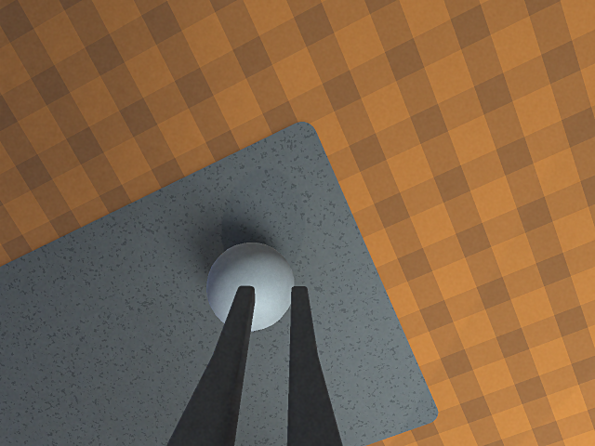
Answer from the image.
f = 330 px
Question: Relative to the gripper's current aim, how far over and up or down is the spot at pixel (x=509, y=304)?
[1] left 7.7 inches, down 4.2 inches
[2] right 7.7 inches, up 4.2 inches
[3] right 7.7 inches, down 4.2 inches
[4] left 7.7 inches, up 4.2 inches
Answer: 3

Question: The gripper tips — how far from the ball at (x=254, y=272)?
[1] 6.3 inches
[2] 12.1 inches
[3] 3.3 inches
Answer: 3

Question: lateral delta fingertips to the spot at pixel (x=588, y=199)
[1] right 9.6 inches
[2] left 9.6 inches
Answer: 1

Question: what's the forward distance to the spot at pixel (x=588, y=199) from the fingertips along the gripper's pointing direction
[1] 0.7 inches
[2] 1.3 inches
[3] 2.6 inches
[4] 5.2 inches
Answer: 4

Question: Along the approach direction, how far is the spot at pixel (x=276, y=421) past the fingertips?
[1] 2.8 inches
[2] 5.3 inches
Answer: 1

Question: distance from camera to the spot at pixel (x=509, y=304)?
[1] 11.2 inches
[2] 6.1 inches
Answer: 1

